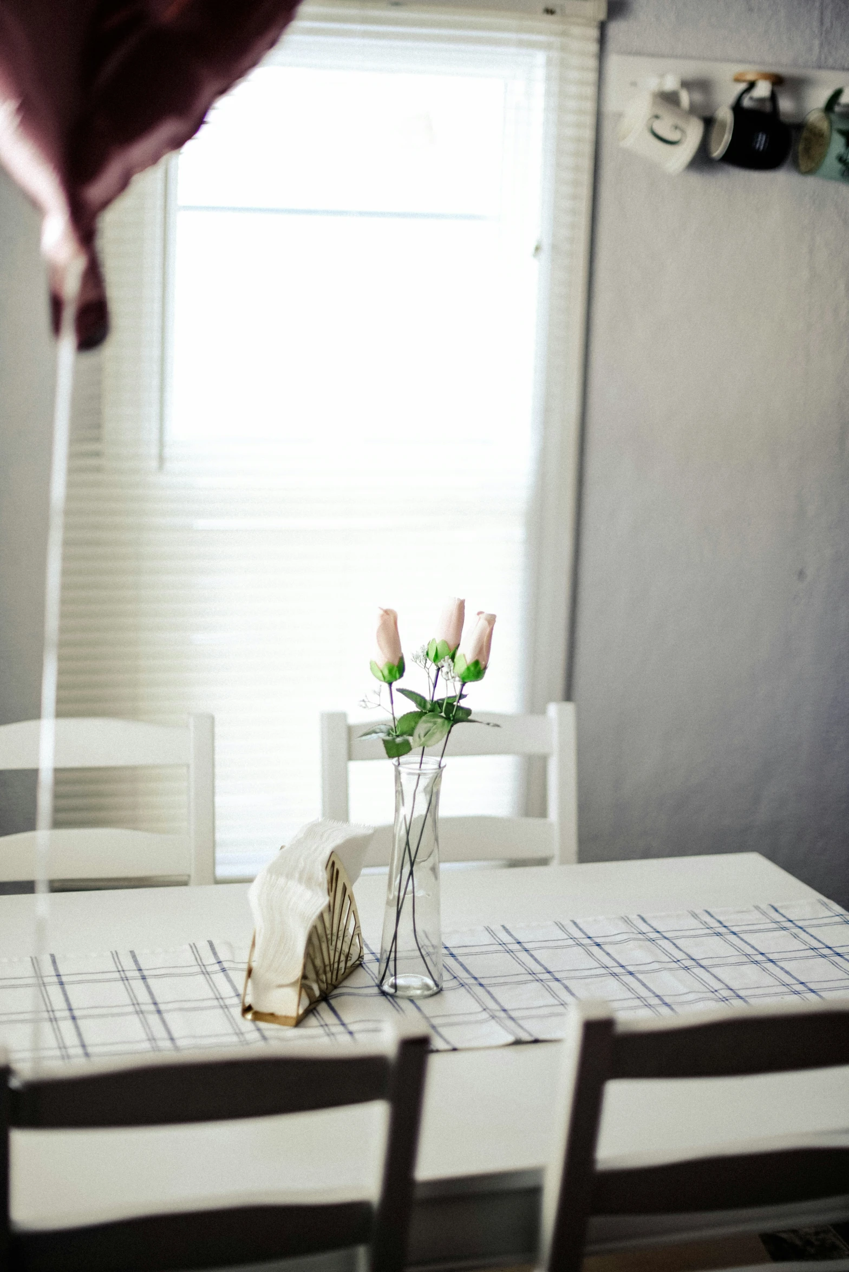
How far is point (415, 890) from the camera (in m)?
1.285
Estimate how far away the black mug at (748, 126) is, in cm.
251.8
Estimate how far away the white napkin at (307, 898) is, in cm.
121.3
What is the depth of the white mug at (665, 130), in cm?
246.9
